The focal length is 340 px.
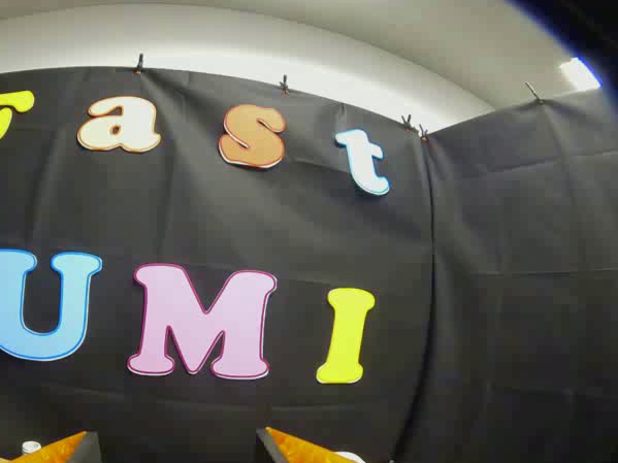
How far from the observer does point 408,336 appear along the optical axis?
103.6 centimetres

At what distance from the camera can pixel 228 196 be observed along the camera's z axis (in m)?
0.90

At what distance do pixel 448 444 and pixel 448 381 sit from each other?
0.807 feet

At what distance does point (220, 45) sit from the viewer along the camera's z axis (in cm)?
123.3

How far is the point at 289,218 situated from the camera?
971 millimetres

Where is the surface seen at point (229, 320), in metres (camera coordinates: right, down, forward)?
(-0.187, 0.245, 0.773)

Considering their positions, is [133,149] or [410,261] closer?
[133,149]

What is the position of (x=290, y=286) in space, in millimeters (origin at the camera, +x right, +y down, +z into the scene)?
(-47, 164, 887)

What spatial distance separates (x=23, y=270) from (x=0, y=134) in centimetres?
52.9

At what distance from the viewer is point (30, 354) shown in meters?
0.53

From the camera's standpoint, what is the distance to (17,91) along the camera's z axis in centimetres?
73.1

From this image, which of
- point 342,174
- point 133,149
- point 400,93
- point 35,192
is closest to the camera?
point 35,192

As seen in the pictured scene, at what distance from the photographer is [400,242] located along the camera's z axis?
1160mm

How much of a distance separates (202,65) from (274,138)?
18.59 inches

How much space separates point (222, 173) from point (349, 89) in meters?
0.96

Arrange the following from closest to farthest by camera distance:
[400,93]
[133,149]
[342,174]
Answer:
1. [133,149]
2. [342,174]
3. [400,93]

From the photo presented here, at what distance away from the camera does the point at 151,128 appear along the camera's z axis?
0.88 metres

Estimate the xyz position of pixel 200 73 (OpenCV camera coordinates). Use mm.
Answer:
(-314, -663, 1052)

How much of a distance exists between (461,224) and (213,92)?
3.329 feet

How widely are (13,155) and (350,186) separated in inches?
41.24

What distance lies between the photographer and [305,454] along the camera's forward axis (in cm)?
10.4

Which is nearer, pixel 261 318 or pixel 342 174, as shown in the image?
pixel 261 318

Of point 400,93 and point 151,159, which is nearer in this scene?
point 151,159
